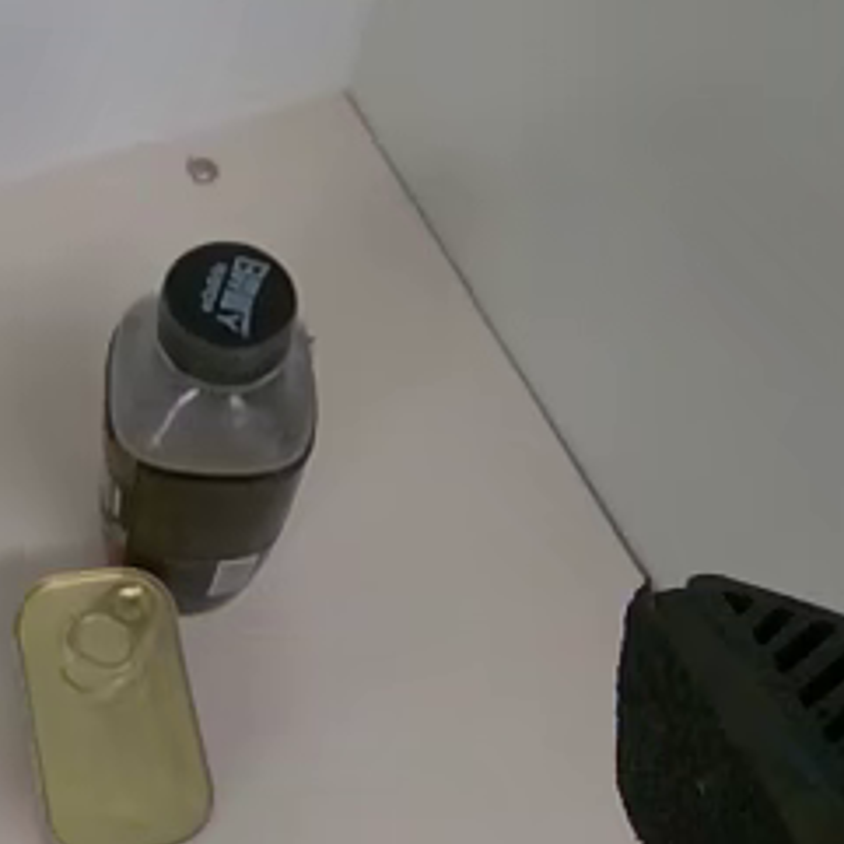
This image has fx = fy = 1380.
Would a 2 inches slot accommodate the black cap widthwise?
yep

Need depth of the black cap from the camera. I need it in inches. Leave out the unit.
15.5

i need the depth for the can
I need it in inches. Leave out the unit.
17.6

